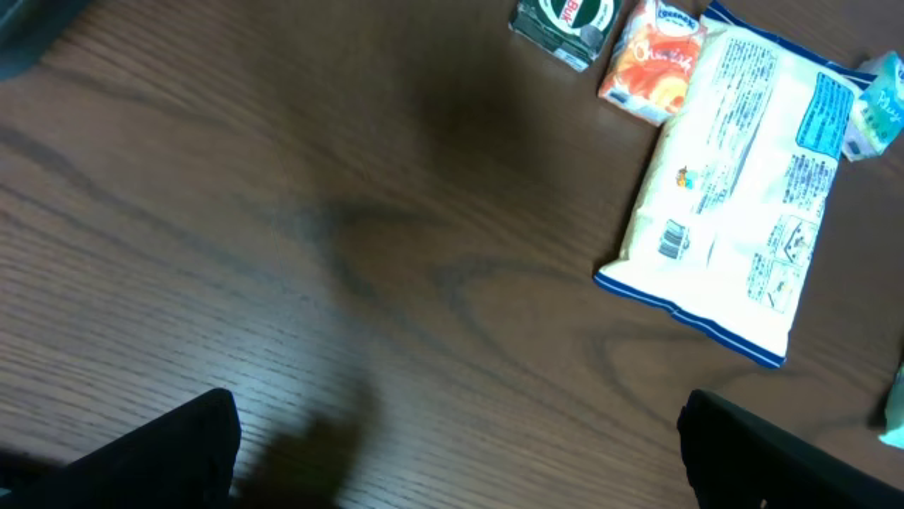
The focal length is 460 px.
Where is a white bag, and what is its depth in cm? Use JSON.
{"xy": [711, 263], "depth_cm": 29.3}
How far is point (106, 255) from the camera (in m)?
0.242
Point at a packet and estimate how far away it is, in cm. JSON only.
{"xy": [657, 48], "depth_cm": 30.0}
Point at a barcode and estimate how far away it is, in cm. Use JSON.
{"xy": [673, 241], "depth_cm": 29.5}
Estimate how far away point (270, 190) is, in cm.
26.5
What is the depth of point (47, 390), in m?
0.232
